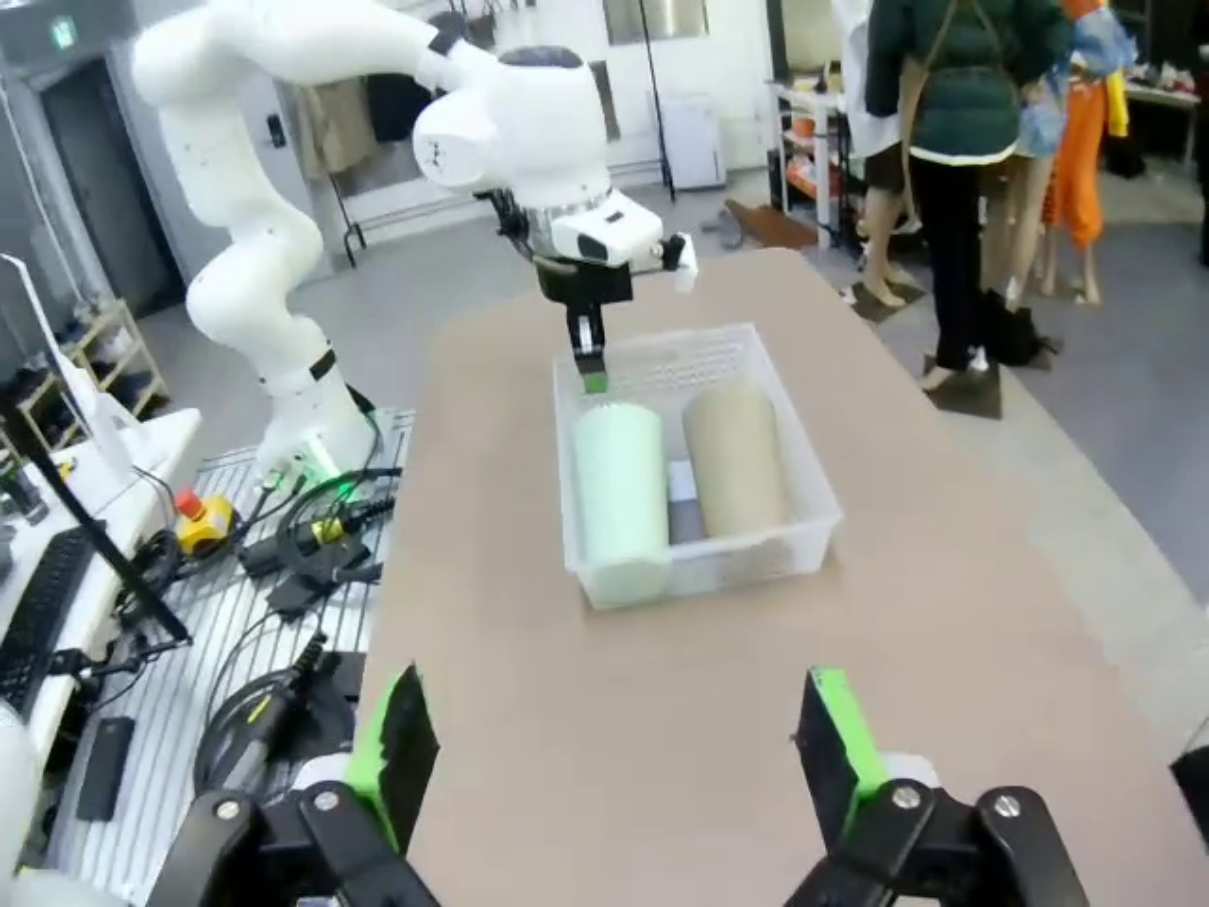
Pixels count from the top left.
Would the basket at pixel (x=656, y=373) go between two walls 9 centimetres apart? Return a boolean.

false

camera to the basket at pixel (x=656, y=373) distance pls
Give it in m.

Close to 0.727 metres.

